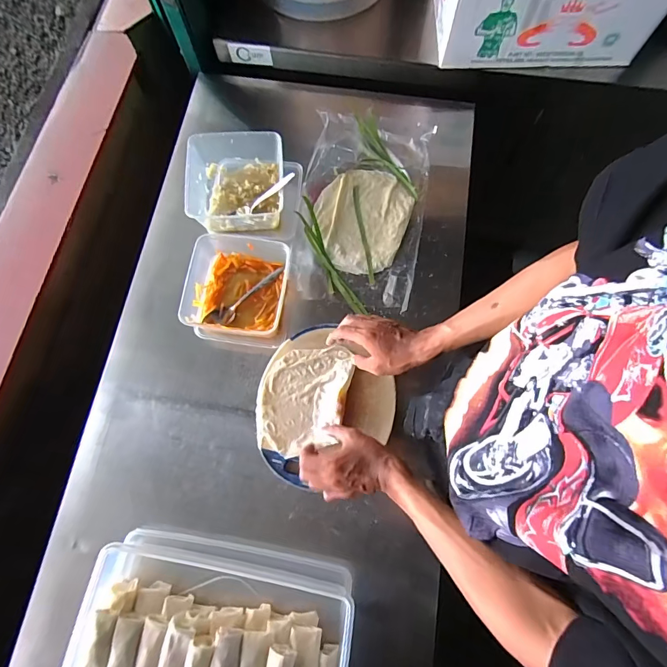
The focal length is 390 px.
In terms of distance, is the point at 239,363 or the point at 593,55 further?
the point at 593,55

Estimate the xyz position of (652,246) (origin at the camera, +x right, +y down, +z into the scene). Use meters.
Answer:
(0.205, -0.056, 0.251)

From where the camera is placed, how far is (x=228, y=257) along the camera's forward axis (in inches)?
27.99

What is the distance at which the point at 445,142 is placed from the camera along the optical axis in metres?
0.97

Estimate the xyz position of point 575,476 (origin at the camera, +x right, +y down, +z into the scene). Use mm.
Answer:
(170, 100, 274)

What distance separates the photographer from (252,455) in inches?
25.18

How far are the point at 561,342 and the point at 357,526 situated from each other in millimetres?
431

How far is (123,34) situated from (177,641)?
3.863 feet

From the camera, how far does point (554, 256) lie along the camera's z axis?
41.5cm

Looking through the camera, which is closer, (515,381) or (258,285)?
(515,381)

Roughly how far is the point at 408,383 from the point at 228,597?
0.43 metres

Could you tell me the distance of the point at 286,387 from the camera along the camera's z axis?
655 millimetres

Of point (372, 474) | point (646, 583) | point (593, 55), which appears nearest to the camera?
point (646, 583)

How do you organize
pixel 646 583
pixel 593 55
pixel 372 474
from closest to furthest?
pixel 646 583, pixel 372 474, pixel 593 55

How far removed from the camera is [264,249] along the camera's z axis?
0.70 meters

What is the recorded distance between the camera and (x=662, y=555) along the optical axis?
190 millimetres

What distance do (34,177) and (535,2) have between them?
105.5 cm

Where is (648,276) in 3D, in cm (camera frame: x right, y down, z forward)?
(21.0, -3.8, 26.1)

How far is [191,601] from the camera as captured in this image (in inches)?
22.13

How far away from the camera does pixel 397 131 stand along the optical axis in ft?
2.59

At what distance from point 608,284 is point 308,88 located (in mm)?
808

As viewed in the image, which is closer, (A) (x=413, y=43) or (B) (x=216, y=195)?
(B) (x=216, y=195)

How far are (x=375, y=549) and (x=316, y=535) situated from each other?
9.2 centimetres
